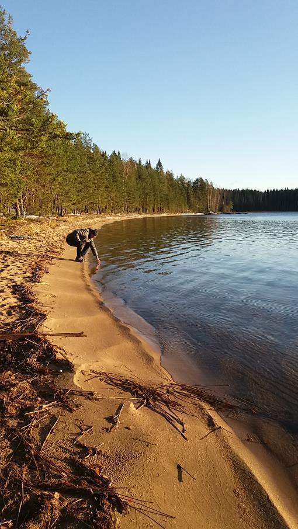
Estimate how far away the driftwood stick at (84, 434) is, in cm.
288.1
